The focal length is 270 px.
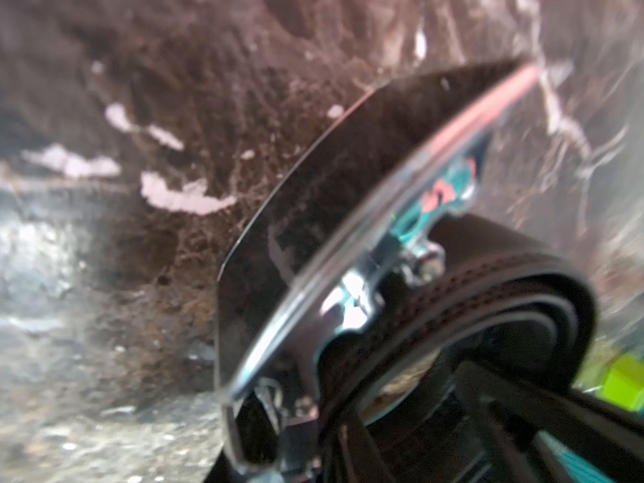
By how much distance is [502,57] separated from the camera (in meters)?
0.090

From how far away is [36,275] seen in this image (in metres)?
0.055

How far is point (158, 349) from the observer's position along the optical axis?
76 mm

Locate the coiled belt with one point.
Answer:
(522, 293)

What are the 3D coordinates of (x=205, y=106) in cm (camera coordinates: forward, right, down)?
(5.8, -2.6, -2.8)

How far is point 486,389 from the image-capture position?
11.4 centimetres

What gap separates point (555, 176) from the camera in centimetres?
13.2

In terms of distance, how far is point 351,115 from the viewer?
74mm

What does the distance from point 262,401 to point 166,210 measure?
0.050 metres

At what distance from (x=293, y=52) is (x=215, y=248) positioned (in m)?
0.049

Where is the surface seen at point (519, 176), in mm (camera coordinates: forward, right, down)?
(120, 81, -25)

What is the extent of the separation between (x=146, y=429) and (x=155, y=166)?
0.267ft

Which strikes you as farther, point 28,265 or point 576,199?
point 576,199

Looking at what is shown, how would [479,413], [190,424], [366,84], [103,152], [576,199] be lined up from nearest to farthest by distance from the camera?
[103,152]
[366,84]
[190,424]
[479,413]
[576,199]

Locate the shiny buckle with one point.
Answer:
(314, 293)

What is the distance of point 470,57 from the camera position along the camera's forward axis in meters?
0.085

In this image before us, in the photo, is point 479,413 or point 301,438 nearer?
point 301,438

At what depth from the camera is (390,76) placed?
0.248ft
